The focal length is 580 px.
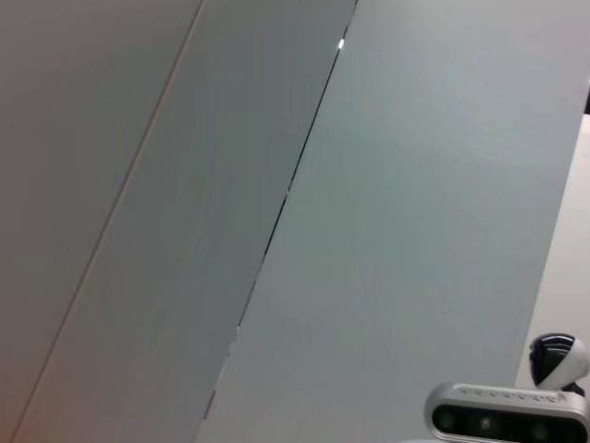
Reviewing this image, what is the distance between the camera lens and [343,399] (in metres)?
0.829

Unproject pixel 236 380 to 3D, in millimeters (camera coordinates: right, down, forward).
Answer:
(-88, 239, 875)

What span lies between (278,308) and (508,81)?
49.6cm

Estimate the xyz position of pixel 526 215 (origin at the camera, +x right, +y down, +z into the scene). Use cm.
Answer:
(33.1, -0.8, 84.3)

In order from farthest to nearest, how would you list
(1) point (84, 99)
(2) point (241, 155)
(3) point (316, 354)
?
(3) point (316, 354)
(2) point (241, 155)
(1) point (84, 99)

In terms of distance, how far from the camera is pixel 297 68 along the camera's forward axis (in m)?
0.852

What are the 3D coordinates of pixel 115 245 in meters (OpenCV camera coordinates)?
(-0.173, 0.023, 0.562)

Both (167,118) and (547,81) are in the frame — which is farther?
(547,81)

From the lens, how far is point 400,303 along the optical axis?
33.43 inches

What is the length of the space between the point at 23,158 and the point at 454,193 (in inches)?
24.57

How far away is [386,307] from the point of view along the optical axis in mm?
852

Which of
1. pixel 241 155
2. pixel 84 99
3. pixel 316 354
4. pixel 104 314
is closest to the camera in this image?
pixel 84 99

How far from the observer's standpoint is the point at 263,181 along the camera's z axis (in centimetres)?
84.1

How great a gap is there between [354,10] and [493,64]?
253 millimetres

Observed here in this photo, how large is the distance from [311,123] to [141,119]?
17.71 inches

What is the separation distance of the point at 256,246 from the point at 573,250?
2.485 metres

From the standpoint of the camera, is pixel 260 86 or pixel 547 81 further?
pixel 547 81

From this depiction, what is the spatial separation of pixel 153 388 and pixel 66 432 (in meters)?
0.143

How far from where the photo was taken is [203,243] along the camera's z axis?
0.724 metres

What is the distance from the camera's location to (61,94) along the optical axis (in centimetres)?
45.4

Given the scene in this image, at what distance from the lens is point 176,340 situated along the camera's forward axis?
2.380 ft

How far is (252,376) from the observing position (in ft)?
2.857
